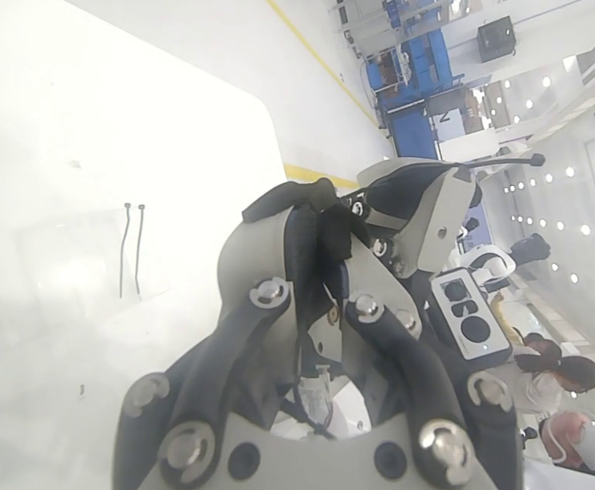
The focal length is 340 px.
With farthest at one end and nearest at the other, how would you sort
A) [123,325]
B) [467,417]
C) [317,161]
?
[317,161], [123,325], [467,417]

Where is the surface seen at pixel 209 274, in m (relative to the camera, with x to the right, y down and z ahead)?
(-0.121, 0.039, 0.497)

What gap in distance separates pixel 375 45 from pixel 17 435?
6.046m

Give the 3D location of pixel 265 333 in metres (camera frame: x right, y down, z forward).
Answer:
(-0.008, 0.022, 0.091)

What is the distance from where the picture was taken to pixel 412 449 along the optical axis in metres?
0.064

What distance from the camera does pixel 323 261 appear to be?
129 mm

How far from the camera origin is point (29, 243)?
1.005 ft

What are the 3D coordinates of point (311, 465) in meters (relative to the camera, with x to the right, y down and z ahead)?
(0.003, 0.039, 0.064)

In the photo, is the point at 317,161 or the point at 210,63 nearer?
the point at 210,63

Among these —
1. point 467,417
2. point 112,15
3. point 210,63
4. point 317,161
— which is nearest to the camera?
point 467,417

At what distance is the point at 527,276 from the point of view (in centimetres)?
679.4

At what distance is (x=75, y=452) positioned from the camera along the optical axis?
0.312m

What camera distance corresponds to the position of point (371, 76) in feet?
18.468

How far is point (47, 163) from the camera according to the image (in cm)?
33.0

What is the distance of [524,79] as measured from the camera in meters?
5.716

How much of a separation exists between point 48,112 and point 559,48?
6334mm

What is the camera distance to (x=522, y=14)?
4325mm

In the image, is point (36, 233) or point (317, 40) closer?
point (36, 233)

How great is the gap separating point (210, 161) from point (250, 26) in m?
2.262

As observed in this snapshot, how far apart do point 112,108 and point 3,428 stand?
31.8cm

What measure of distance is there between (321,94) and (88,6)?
2.550 metres

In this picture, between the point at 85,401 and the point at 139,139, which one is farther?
the point at 139,139

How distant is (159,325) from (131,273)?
67 millimetres
